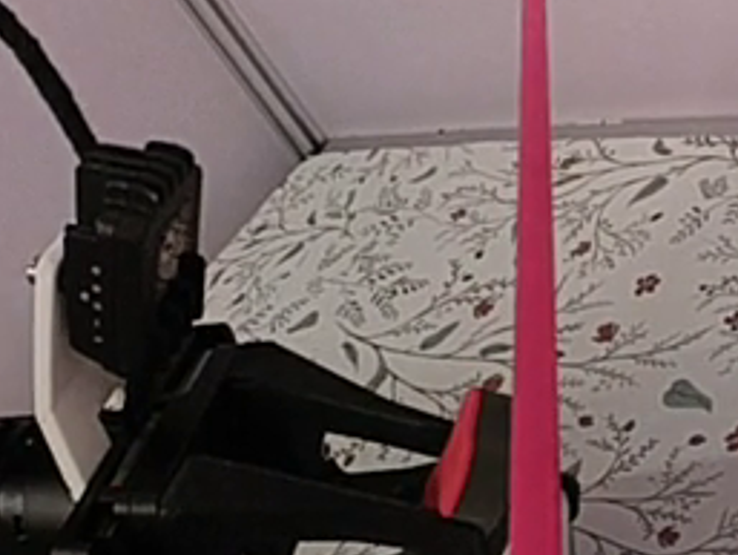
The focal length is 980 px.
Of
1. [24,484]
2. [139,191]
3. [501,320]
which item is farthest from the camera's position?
[501,320]

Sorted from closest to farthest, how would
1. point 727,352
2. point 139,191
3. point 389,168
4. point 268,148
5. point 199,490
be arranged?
point 139,191, point 199,490, point 727,352, point 389,168, point 268,148

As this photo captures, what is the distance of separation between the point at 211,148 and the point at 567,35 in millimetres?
443

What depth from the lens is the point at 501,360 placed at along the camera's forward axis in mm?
581

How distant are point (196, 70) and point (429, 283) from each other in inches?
17.20

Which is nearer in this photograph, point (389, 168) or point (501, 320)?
point (501, 320)

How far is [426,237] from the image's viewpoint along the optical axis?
741 mm

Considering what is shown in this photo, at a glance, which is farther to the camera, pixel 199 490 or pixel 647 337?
pixel 647 337

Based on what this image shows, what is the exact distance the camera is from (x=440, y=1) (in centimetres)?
76.0

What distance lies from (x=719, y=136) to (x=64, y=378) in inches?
19.94

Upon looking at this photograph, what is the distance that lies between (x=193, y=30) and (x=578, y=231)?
0.53m

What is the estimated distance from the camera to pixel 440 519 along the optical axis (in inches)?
9.25

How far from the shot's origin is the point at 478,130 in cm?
84.3

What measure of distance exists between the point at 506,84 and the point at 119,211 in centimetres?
61.0

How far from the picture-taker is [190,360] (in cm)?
29.1

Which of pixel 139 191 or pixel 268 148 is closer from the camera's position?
pixel 139 191

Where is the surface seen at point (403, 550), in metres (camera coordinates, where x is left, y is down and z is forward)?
(-0.008, 0.071, 0.248)

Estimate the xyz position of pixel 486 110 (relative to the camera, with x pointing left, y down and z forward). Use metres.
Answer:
(-0.098, -0.143, 0.825)

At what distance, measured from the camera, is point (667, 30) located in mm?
632

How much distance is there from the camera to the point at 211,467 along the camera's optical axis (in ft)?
0.81

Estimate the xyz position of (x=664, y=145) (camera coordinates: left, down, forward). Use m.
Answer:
(-0.202, -0.094, 0.652)

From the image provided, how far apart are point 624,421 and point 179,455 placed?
0.30 m

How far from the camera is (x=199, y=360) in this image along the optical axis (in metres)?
0.29
